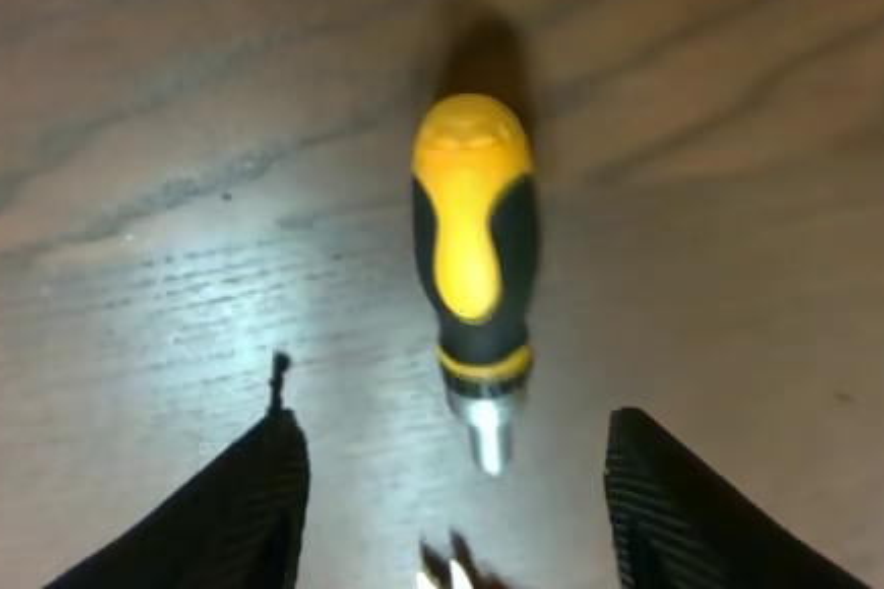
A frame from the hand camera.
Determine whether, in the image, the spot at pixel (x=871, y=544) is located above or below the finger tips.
In the image, the spot at pixel (x=871, y=544) is below the finger tips.

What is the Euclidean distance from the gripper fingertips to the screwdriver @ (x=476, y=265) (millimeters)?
53mm from the fingertips.

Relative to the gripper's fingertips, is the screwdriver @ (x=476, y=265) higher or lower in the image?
The screwdriver @ (x=476, y=265) is higher in the image.

